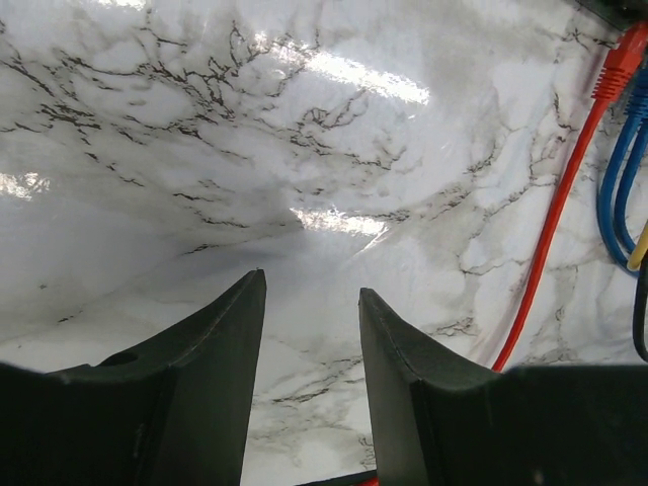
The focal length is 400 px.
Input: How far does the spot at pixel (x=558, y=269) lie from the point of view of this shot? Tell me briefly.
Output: The spot at pixel (x=558, y=269) sits 25.4 centimeters from the camera.
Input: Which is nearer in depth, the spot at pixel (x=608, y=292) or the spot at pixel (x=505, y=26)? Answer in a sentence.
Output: In this photo, of the spot at pixel (x=608, y=292) and the spot at pixel (x=505, y=26), the one closer to the camera is the spot at pixel (x=505, y=26).
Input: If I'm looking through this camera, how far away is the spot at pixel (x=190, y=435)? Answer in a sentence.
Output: From the look of it, the spot at pixel (x=190, y=435) is 7.0 centimeters from the camera.
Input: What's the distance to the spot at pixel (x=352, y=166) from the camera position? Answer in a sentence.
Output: The range from the camera to the spot at pixel (x=352, y=166) is 16.2 centimeters.
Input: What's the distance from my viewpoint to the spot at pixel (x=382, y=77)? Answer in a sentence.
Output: The scene depth at the spot at pixel (x=382, y=77) is 15.2 centimeters.
